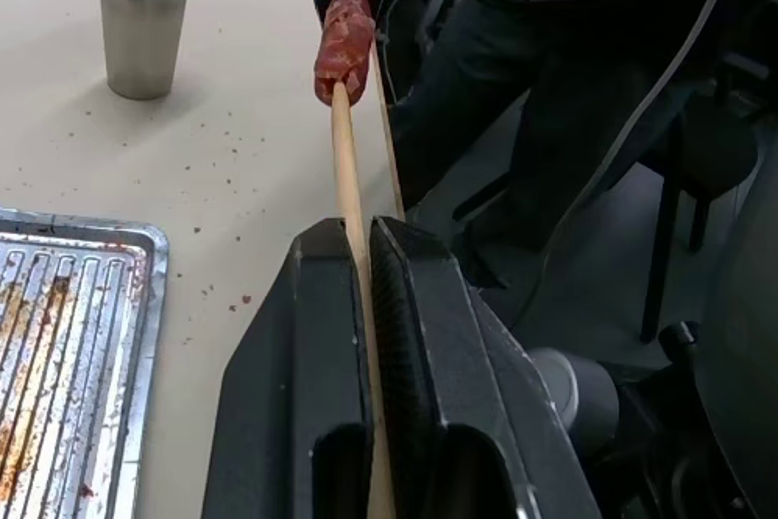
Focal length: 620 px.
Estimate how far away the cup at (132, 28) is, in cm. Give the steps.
True size ≈ 5.2 cm
Opposite edges: (103, 28), (181, 28)
Size in pixels = 181 - 103 = 78 px
Depth = focal length · true size / size in pixels = 620 · 5.2 / 78 = 41.3 cm
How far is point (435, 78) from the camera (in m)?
0.993
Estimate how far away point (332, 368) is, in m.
0.062
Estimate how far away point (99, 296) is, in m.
0.303
